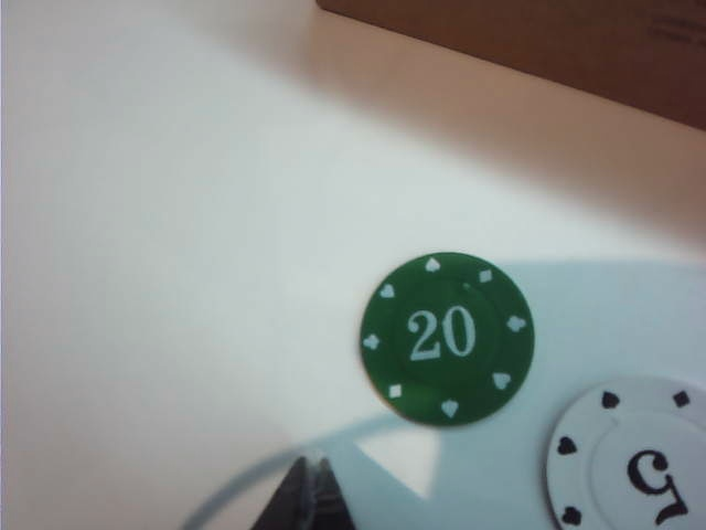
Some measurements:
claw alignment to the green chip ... right: 2.8 cm, then up: 1.0 cm
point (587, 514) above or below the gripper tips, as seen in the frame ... below
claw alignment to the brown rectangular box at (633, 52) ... right: 6.3 cm, then up: 6.5 cm
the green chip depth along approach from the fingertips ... 2.6 cm
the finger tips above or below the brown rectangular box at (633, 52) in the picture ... below
